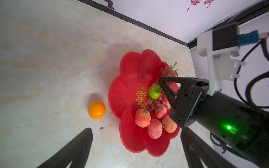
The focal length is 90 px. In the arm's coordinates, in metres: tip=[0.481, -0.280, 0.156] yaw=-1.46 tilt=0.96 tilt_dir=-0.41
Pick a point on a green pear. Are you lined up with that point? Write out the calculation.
Green pear: pixel (154, 92)
Where the gripper would land if lowered vertically: (97, 123)
Gap right in the image ≈ 0.110 m
Gap up in the image ≈ 0.066 m
Image right, in the arm's axes = (cos(yaw), sin(yaw)) = (cos(-1.46), sin(-1.46)) = (0.111, -0.994)
Image up, in the arm's axes = (-sin(yaw), cos(yaw)) = (0.994, 0.111)
Move = gap right · image right + gap up · image up = 0.110 · (0.111, -0.994) + 0.066 · (0.994, 0.111) = (0.078, -0.102) m
Target = tip + move = (0.481, -0.280) + (0.078, -0.102) = (0.559, -0.382) m
Length of the move = √(0.078² + (-0.102)²) = 0.128 m
Lined up (within 0.02 m)? 0.128 ≥ 0.02, so no
